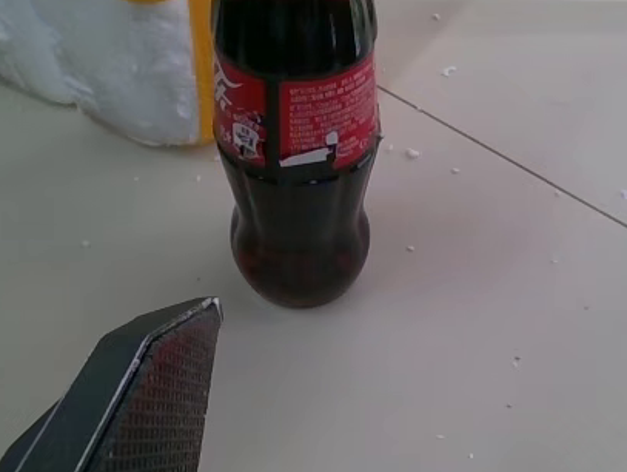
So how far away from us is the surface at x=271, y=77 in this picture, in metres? roughly 0.175 metres
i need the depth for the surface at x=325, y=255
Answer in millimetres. roughly 231 millimetres
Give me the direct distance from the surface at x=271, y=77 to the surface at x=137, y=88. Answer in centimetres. roughly 10.7 centimetres
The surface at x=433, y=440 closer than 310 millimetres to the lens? yes
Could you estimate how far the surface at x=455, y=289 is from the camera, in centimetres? roughly 26.7 centimetres
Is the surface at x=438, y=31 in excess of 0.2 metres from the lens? yes
